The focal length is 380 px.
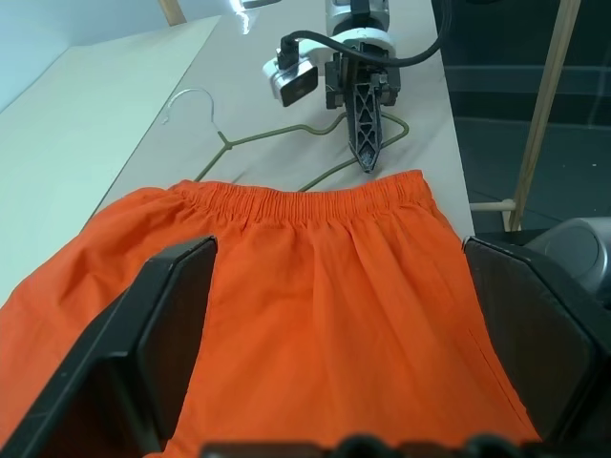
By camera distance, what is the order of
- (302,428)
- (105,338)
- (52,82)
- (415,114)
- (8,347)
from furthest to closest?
(52,82) → (415,114) → (8,347) → (302,428) → (105,338)

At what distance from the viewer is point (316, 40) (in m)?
0.315

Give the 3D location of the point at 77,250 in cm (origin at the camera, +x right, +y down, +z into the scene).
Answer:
(-18.9, 1.8, 30.9)

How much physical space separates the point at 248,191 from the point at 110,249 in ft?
0.411

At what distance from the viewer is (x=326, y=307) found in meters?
0.259

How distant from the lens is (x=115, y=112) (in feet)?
1.830

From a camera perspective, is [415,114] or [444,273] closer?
[444,273]

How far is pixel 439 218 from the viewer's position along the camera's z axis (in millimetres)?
281

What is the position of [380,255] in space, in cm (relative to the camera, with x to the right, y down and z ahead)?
(5.3, 1.9, 27.3)

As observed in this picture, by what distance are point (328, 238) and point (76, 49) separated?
79.0 cm

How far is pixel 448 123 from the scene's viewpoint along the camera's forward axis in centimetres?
37.1

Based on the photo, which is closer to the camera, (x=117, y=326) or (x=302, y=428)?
(x=117, y=326)

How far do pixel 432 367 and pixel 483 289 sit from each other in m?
0.151

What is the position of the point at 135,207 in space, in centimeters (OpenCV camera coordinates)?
(-15.4, -1.9, 33.8)

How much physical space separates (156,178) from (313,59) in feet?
0.729

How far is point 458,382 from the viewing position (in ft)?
0.711

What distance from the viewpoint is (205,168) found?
0.415 m

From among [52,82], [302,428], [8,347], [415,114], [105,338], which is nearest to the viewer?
[105,338]

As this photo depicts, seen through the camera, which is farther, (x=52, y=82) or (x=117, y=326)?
(x=52, y=82)

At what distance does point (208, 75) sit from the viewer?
1.842 feet

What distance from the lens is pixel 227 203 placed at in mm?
332

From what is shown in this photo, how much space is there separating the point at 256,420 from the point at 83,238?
215 mm

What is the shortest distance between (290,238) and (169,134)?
27.7cm
